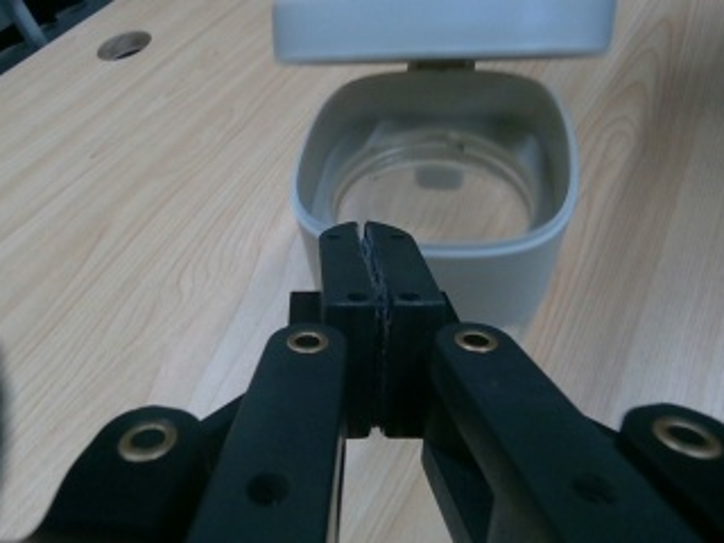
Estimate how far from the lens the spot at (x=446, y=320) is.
0.086m
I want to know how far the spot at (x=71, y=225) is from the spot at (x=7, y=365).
0.093m
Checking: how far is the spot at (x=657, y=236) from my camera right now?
0.242m
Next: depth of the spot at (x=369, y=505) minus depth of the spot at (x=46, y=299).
-0.072m
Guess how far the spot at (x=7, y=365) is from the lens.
0.228m
